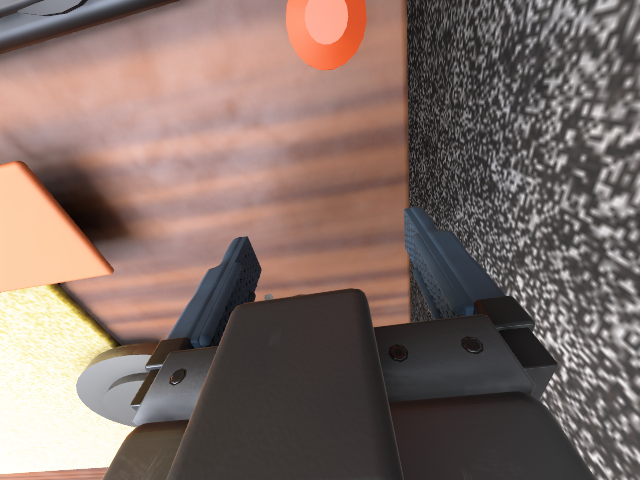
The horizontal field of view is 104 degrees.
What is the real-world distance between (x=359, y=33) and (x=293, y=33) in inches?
0.77

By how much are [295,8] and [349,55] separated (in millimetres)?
19

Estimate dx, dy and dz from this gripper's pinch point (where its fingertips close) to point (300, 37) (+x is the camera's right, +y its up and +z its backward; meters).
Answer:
(-0.010, 0.061, 0.084)

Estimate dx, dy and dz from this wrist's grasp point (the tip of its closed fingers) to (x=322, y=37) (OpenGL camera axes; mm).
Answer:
(-4, 59, 86)

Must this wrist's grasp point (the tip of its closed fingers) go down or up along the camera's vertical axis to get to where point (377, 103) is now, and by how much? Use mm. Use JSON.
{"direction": "up", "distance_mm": 91}

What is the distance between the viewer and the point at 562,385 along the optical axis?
0.908 feet

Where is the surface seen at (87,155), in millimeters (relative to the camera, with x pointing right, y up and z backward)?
(-173, 63, -186)

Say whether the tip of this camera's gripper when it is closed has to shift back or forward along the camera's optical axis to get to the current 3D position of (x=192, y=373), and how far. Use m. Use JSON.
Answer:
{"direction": "back", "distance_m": 0.088}

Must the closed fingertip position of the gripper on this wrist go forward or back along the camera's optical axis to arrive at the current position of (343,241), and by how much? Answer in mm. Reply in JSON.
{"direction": "forward", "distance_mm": 68}

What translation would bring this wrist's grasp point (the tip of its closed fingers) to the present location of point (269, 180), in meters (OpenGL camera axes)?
(-0.044, 0.047, -0.037)

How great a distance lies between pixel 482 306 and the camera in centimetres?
7.9

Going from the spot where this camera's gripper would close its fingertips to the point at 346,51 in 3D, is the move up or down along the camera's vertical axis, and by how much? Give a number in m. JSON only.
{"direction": "up", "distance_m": 0.058}

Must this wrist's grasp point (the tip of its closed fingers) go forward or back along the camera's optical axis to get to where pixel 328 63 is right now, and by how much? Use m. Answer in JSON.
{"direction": "back", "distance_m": 0.079}

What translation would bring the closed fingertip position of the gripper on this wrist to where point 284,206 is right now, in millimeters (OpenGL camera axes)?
(-34, 29, -49)

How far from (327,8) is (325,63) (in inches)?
0.51

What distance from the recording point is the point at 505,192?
0.319 metres

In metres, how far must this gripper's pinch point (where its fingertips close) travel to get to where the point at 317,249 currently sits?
0.073

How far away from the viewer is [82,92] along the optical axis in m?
0.164

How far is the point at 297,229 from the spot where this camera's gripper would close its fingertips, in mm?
67

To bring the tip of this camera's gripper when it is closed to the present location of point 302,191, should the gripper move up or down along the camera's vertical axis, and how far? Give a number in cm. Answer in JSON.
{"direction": "up", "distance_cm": 4.0}
